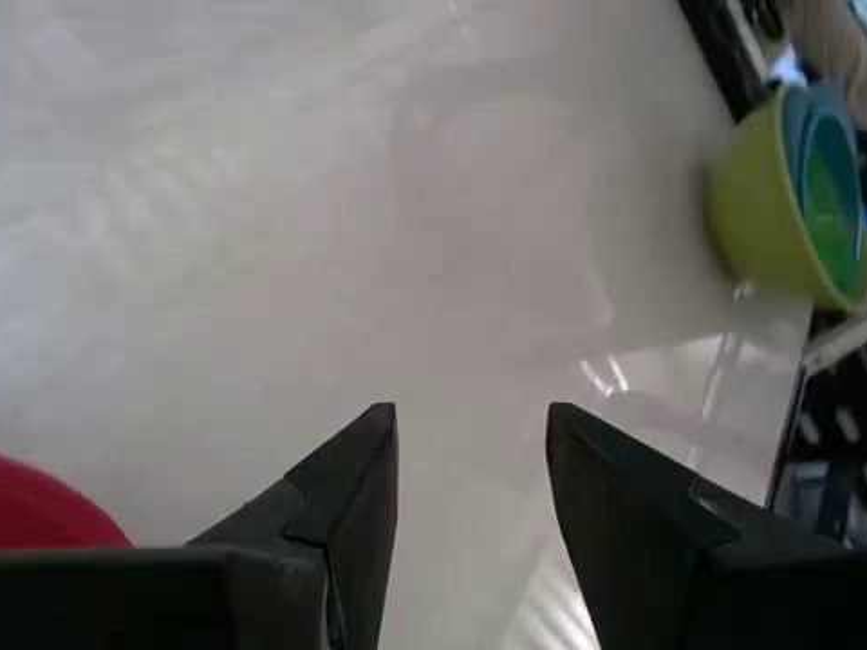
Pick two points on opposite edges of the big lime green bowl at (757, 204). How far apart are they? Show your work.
Physical span: about 14.6 cm
Edges: (735, 137), (829, 308)
Apparent span = sqrt((829 - 735)^2 + (308 - 137)^2) = 195 px
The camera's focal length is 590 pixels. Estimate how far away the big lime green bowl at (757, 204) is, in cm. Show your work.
Distance from the camera = focal length * physical span / apparent span = 590 * 14.6 / 195 = 44.2 cm
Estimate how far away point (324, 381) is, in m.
0.233
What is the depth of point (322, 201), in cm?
24.8
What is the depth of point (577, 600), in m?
0.309
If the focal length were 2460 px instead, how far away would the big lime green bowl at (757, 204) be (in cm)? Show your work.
Distance from the camera = focal length * physical span / apparent span = 2460 * 14.6 / 195 = 184.2 cm
